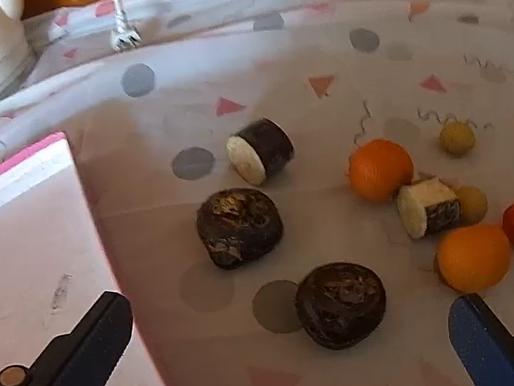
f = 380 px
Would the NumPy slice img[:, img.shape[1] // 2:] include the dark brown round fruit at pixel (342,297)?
Yes
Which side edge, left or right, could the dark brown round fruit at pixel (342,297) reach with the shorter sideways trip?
Right
